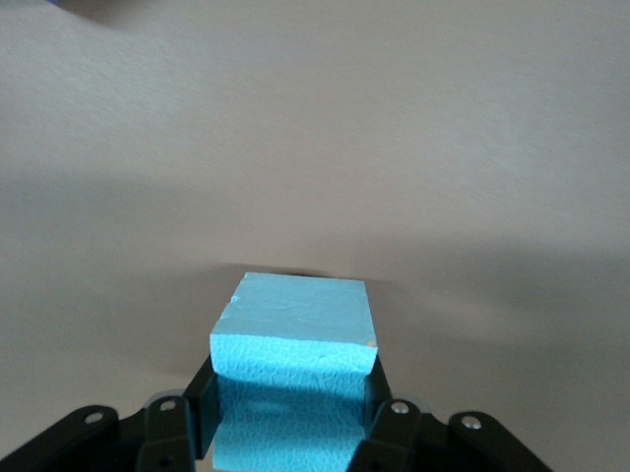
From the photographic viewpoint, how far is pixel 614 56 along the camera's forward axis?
20.2 centimetres

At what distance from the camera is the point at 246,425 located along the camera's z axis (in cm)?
13.5

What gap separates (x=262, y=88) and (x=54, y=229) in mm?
143

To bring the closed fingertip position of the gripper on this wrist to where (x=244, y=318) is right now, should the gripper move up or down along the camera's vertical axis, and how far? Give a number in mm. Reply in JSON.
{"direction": "up", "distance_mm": 34}

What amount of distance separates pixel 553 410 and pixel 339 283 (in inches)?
6.88

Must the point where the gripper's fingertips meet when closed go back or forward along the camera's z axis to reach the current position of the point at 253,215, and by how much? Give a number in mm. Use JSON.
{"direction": "forward", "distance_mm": 51}

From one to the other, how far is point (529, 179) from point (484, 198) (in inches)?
1.05

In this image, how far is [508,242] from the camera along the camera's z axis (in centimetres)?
22.0

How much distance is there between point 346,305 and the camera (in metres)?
0.158

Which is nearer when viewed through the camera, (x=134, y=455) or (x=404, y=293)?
(x=134, y=455)

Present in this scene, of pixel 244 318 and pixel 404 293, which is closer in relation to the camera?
pixel 244 318

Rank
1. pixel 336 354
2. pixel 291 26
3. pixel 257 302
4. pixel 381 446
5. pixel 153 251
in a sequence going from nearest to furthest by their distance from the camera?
pixel 381 446
pixel 336 354
pixel 257 302
pixel 291 26
pixel 153 251

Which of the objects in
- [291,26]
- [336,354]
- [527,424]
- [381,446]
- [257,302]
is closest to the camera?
[381,446]

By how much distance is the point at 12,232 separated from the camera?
0.216 meters

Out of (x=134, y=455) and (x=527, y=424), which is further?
(x=527, y=424)

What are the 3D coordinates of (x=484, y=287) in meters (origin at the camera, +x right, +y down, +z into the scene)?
(0.098, 0.028, 0.224)

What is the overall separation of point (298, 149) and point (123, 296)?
133 millimetres

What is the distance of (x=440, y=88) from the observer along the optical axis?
204 mm

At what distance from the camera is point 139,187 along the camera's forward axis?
21.2 centimetres

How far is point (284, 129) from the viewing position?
0.207m

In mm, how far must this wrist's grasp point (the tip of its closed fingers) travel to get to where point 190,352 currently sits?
94

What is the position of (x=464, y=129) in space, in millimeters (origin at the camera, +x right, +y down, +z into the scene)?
(80, -61, 208)

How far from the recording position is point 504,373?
23.5 cm

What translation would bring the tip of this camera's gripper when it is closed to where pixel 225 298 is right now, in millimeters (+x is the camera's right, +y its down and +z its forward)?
(-44, -28, 60)

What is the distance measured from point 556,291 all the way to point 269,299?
176 millimetres

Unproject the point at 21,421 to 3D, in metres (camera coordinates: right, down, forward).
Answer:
(-0.186, 0.113, 0.237)

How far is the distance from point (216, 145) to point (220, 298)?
0.288 feet
